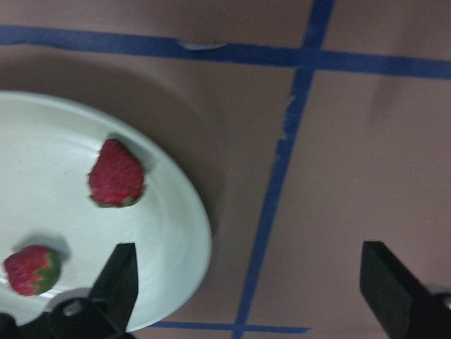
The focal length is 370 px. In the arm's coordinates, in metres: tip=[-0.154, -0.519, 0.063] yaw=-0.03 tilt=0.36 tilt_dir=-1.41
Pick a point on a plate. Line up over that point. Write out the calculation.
Plate: pixel (29, 146)
Going straight down, the gripper lands at: (234, 165)
Offset right in the image ≈ -0.107 m
Offset up in the image ≈ 0.022 m
Image right, in the arm's axes = (cos(yaw), sin(yaw)) = (cos(-0.03), sin(-0.03)) = (1.000, -0.030)
Image up, in the arm's axes = (-sin(yaw), cos(yaw)) = (0.030, 1.000)
Move = offset right * image right + offset up * image up = -0.107 * (1.000, -0.030) + 0.022 * (0.030, 1.000) = (-0.106, 0.025) m
Target = tip + move = (-0.154, -0.519) + (-0.106, 0.025) = (-0.260, -0.494) m
Length of the move = sqrt((-0.106)^2 + 0.025^2) = 0.109 m
Lined up before moving (within 0.02 m)? 0.109 >= 0.02, so no
